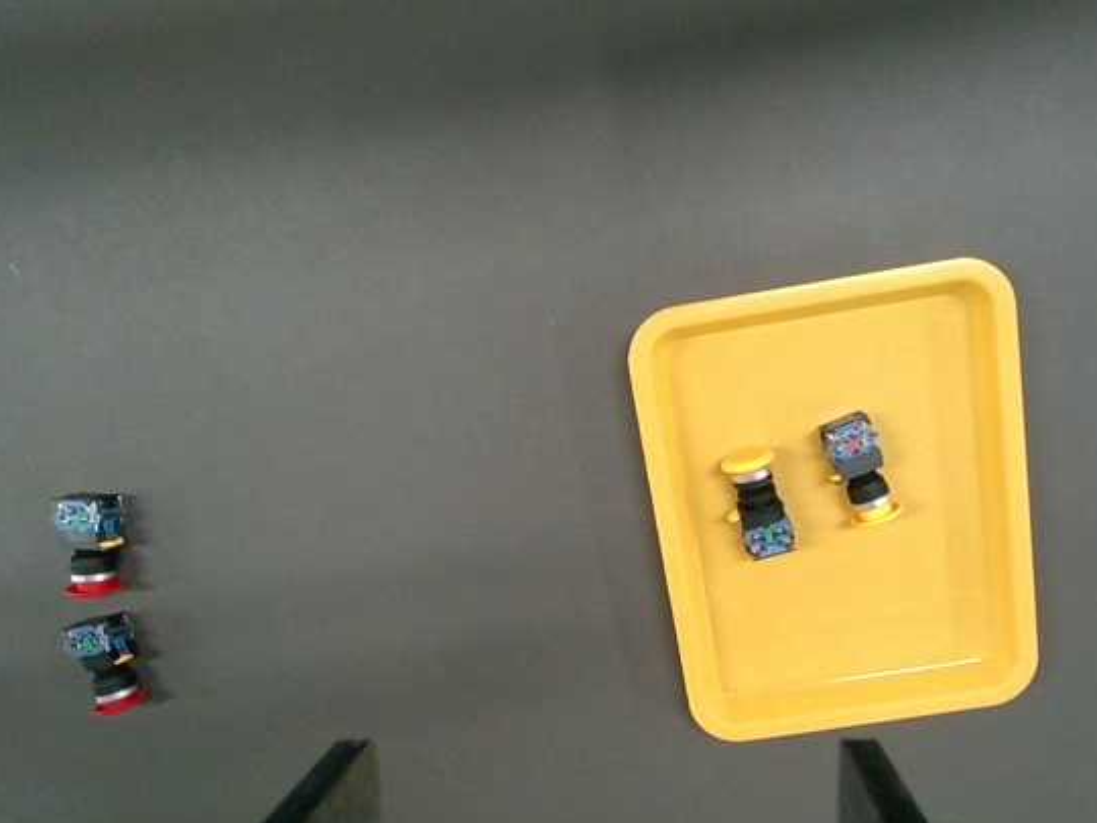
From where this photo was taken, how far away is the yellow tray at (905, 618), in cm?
Around 61.0 cm.
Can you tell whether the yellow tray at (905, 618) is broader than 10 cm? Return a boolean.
true
